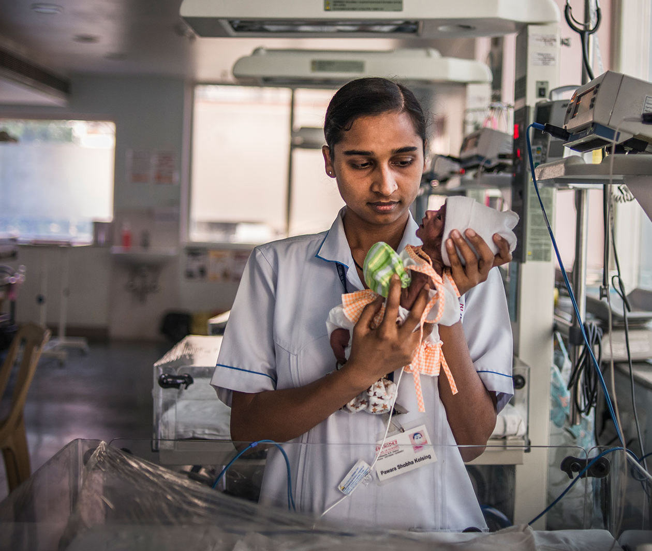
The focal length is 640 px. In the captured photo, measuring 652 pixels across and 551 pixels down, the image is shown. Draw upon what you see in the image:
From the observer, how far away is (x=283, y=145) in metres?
7.48

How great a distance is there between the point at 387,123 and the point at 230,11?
106cm

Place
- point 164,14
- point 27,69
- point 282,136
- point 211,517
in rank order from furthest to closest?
1. point 282,136
2. point 27,69
3. point 164,14
4. point 211,517

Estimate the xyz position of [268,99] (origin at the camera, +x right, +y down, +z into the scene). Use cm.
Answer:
(-68, -207, 749)

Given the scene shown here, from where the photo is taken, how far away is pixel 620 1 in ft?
11.0

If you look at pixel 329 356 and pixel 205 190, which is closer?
pixel 329 356

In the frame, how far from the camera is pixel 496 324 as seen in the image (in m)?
1.15

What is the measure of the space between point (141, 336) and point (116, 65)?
9.87 feet

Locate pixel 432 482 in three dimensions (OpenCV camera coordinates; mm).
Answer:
(175, 338, 1039)

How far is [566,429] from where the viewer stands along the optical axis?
2.35 metres

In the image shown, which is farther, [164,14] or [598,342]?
[164,14]

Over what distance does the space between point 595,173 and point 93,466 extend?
2.97 ft

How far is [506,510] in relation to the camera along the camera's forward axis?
996 mm

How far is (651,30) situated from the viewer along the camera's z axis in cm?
327

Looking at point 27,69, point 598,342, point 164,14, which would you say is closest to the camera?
point 598,342

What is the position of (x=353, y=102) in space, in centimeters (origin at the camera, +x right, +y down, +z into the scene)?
(5, -31, 112)

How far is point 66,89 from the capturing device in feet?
23.8

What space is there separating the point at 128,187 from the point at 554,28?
20.0ft

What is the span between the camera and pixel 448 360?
41.9 inches

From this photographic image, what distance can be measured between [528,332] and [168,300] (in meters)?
5.84

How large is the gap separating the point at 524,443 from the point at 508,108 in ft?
5.86

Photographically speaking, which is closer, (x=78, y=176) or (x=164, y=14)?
(x=164, y=14)

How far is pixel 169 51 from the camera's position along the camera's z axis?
6133 millimetres
